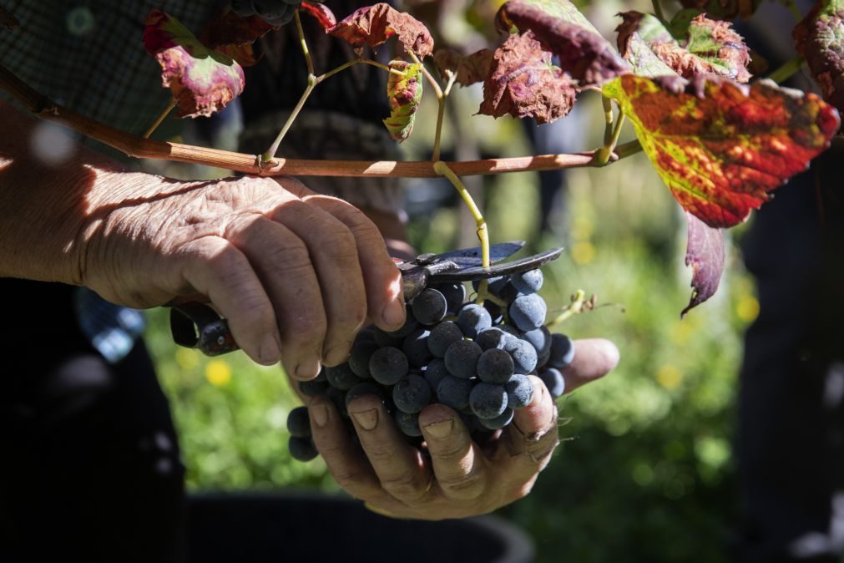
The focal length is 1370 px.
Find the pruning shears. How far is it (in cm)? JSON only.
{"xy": [412, 277], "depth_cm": 63.7}
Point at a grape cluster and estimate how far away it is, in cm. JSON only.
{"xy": [450, 360], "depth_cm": 65.1}
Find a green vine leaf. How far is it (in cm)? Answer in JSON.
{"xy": [684, 53], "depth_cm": 61.9}
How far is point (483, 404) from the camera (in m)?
0.649
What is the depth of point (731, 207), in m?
0.590
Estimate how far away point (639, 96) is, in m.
0.580
